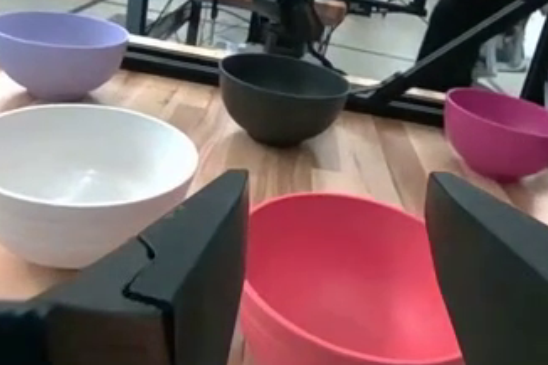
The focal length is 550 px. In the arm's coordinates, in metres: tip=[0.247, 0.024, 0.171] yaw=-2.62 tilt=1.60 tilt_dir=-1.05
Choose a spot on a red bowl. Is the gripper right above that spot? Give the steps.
Red bowl: at (343, 291)
Going straight down, the gripper lands: below the image
Error right in the image: about 0.055 m
Error up in the image: about 0.218 m
Image right, in the arm's axes = (cos(yaw), sin(yaw)) = (cos(-2.62), sin(-2.62)) = (-0.867, -0.498)
Image up, in the arm's axes = (-sin(yaw), cos(yaw)) = (0.498, -0.867)
Move = error right * image right + error up * image up = 0.055 * (-0.867, -0.498) + 0.218 * (0.498, -0.867) = (0.061, -0.216) m
Goal = tip + move = (0.247, 0.024) + (0.061, -0.216) = (0.308, -0.192) m
Distance to move = sqrt(0.061^2 + (-0.216)^2) = 0.224 m
Lined up (within 0.02 m)? 0.224 >= 0.02, so no
